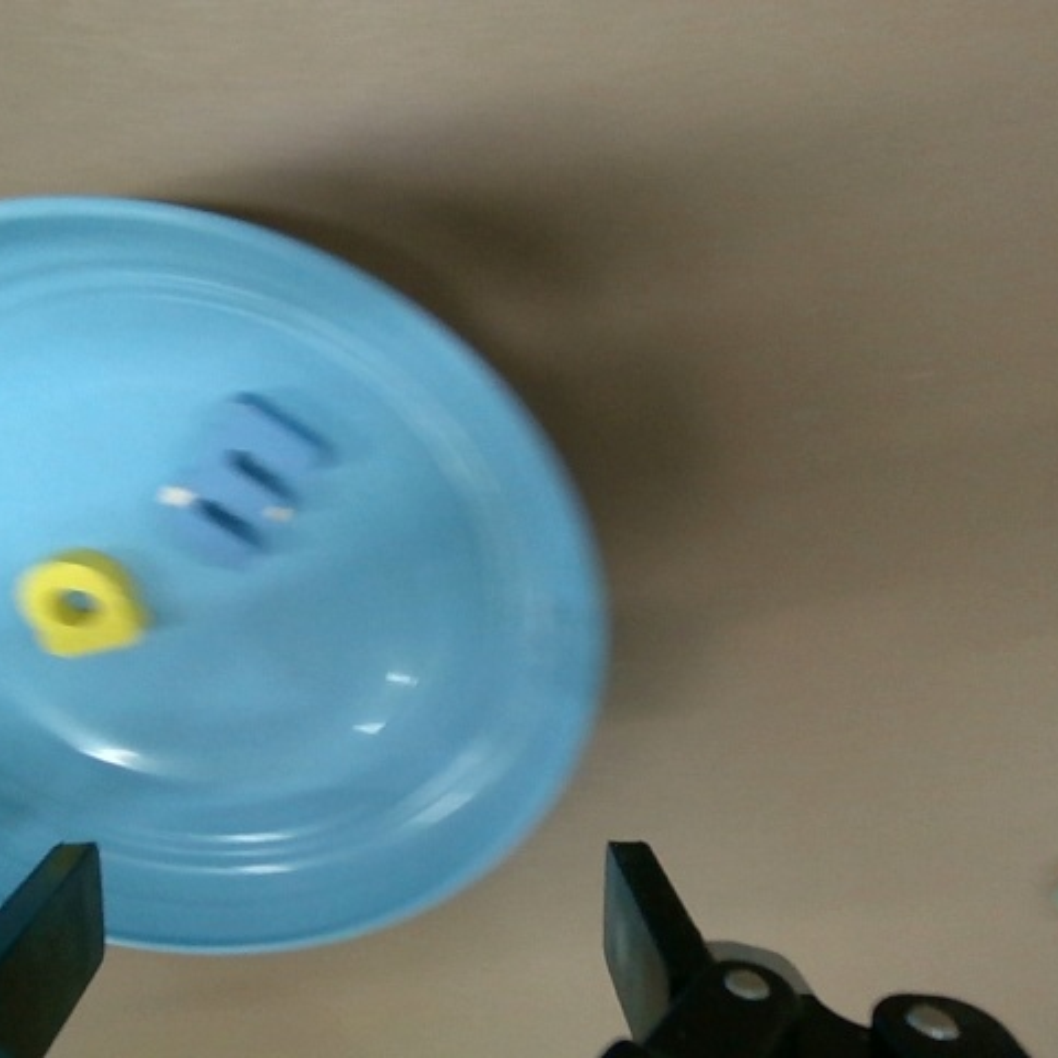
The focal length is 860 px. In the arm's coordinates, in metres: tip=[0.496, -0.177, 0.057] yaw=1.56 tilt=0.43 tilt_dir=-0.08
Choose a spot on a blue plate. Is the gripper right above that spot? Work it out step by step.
Blue plate: pixel (347, 710)
Where the gripper would land: (374, 672)
Gap right in the image ~ -0.008 m
Gap up in the image ~ -0.012 m
Image right, in the arm's axes = (cos(yaw), sin(yaw)) = (cos(1.56), sin(1.56)) = (0.011, 1.000)
Image up, in the arm's axes = (-sin(yaw), cos(yaw)) = (-1.000, 0.011)
Move = gap right * image right + gap up * image up = -0.008 * (0.011, 1.000) + (-0.012) * (-1.000, 0.011) = (0.012, -0.008) m
Target = tip + move = (0.496, -0.177) + (0.012, -0.008) = (0.508, -0.185) m
Distance to move = sqrt(0.012**2 + (-0.008)**2) = 0.014 m
Lined up (within 0.02 m)? 0.014 < 0.02, so yes
